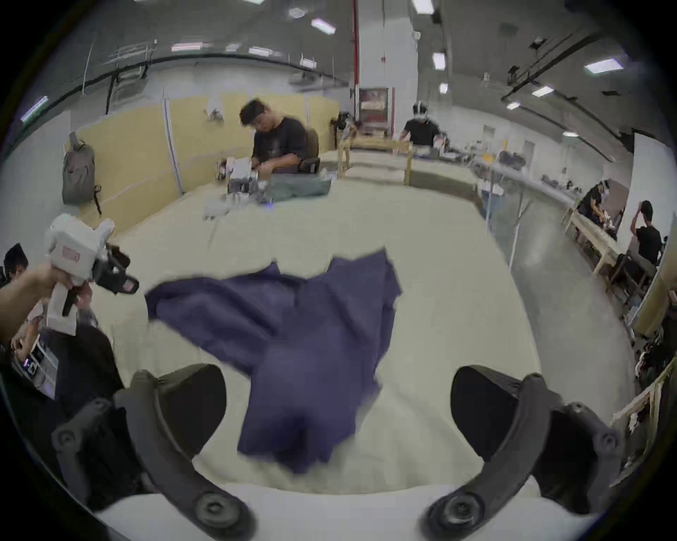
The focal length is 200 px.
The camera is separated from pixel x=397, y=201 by 79.8cm.
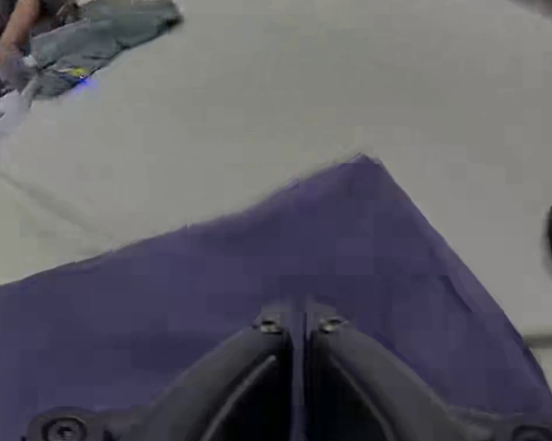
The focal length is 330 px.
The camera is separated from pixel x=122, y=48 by 54.3cm.
